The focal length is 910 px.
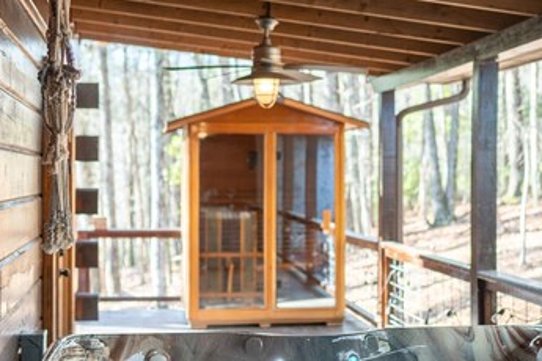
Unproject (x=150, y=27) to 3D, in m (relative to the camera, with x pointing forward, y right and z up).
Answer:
(6.88, -0.88, 1.13)

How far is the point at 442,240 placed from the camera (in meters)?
18.1

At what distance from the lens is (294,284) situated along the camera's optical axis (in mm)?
7913

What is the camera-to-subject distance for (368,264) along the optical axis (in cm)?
1448

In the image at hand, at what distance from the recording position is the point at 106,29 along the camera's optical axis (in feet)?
23.8

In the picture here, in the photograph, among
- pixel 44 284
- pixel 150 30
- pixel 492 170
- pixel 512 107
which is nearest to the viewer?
pixel 44 284

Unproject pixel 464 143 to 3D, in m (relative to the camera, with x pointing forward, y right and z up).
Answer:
(27.44, 5.89, 1.13)

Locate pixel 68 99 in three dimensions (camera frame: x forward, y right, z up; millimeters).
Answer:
(3050, -654, 262)

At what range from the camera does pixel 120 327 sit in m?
7.40

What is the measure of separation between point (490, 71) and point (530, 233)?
11.7 metres

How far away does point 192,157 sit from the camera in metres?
7.77

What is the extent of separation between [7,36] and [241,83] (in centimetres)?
219

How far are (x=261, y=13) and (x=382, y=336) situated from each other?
247cm

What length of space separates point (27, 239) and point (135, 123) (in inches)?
847

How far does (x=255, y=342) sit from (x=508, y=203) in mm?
17966

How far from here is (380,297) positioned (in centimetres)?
748

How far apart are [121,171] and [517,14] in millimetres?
21624

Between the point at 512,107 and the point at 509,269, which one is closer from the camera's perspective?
the point at 509,269

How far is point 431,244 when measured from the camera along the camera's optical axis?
59.8 feet

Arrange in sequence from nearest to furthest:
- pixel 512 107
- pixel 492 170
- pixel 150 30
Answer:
pixel 492 170 < pixel 150 30 < pixel 512 107

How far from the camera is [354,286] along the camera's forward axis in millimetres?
14312

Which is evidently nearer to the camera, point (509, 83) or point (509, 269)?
point (509, 269)
